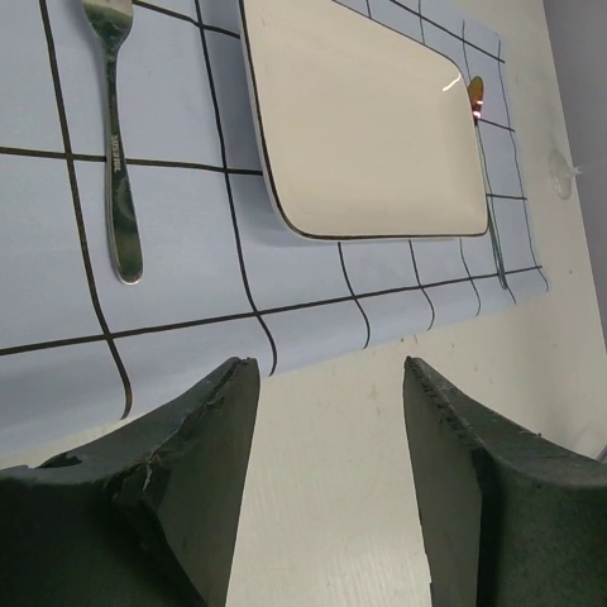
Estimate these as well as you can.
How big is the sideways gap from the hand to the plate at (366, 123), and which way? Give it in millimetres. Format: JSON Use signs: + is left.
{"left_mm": -24}

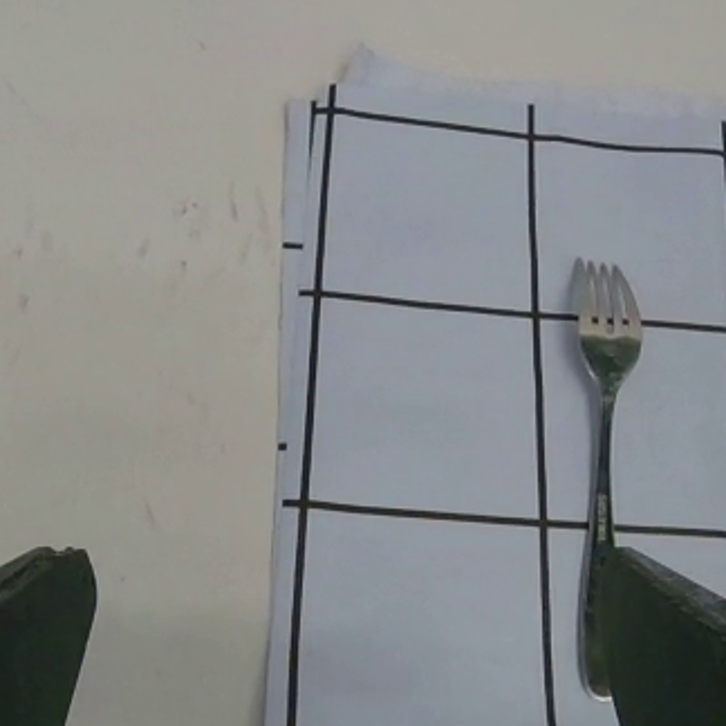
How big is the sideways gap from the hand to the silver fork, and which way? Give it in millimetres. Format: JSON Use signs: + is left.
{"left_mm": -98}

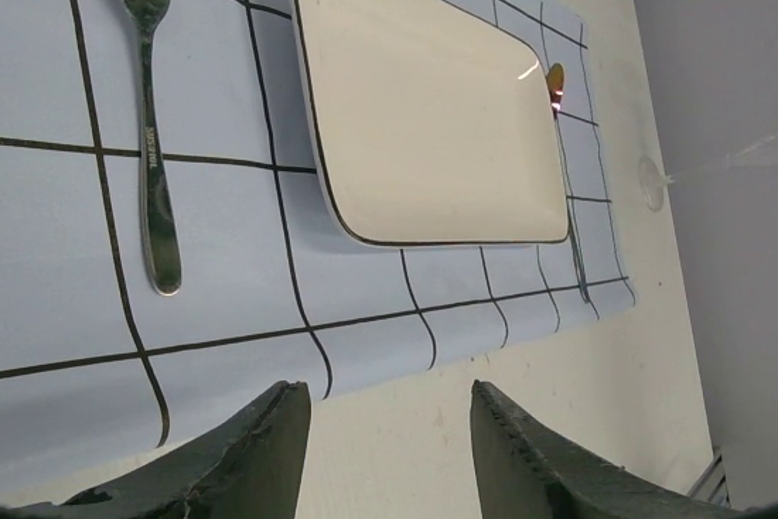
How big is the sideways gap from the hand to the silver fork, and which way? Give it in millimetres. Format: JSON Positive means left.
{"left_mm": 99}

